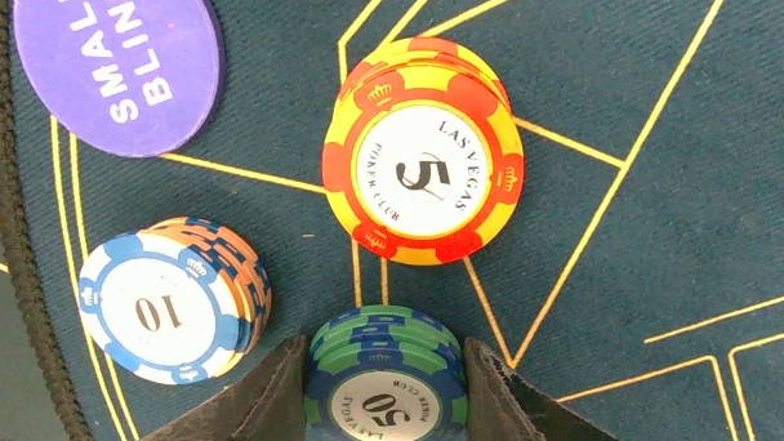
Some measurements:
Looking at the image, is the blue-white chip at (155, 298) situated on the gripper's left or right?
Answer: Left
